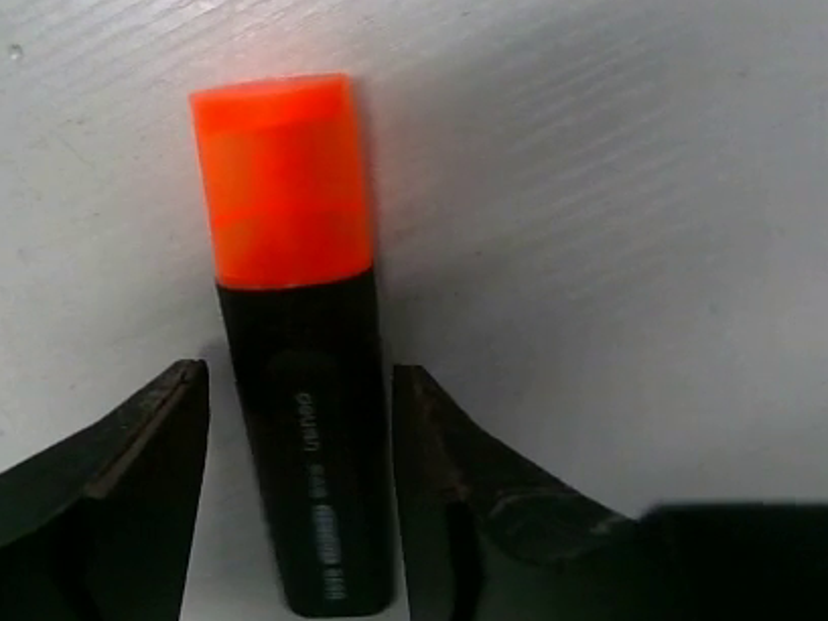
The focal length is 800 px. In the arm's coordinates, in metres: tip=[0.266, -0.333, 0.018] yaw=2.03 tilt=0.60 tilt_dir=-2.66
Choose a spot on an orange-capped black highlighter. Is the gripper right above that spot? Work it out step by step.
Orange-capped black highlighter: at (291, 325)
Where the gripper would land: (297, 381)
Error right in the picture ≈ 0.001 m
Error up in the picture ≈ 0.015 m
Picture right, in the arm's axes = (cos(yaw), sin(yaw)) = (cos(2.03), sin(2.03)) = (-0.443, 0.896)
Picture up, in the arm's axes = (-sin(yaw), cos(yaw)) = (-0.896, -0.443)
Move = error right × picture right + error up × picture up = 0.001 × (-0.443, 0.896) + 0.015 × (-0.896, -0.443) = (-0.014, -0.006) m
Goal = tip + move = (0.266, -0.333) + (-0.014, -0.006) = (0.252, -0.339) m
Distance to move = √((-0.014)² + (-0.006)²) = 0.015 m
Lined up (within 0.02 m)? 0.015 < 0.02, so yes
